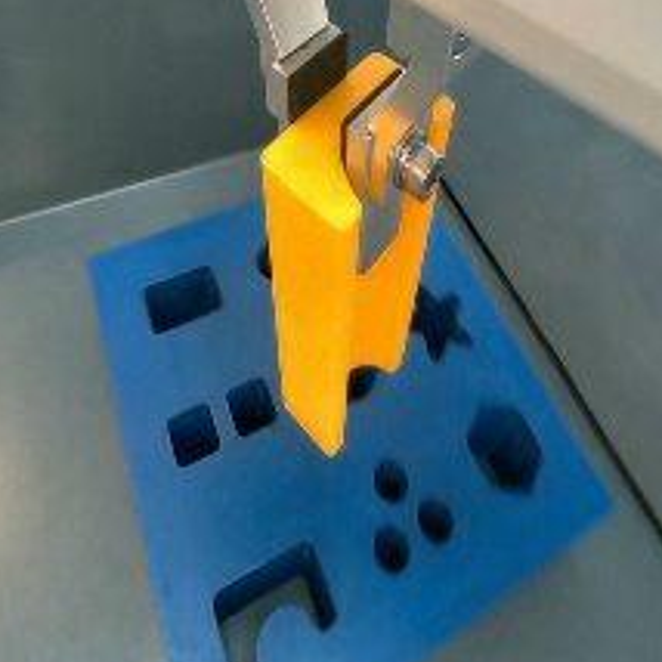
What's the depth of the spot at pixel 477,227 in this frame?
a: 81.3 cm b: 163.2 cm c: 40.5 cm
c
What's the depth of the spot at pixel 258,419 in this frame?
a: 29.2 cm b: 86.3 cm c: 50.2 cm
a
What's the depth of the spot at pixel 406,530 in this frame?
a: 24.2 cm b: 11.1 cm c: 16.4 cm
a
